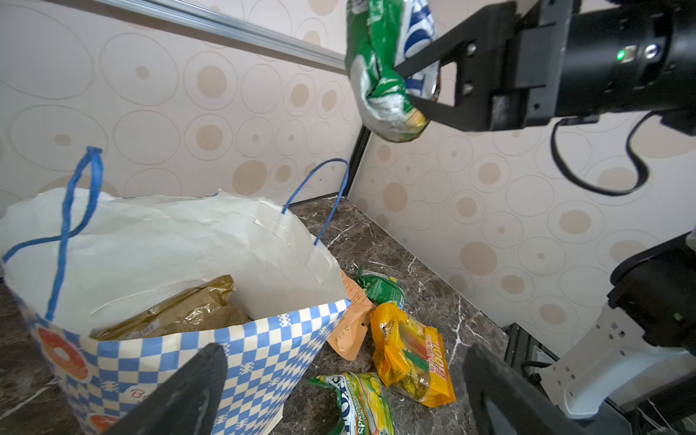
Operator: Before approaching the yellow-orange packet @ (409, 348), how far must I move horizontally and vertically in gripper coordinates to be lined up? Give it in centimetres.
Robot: 13.1 to the right and 34.0 down
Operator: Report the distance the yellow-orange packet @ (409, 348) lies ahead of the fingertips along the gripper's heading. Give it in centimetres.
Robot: 25.6
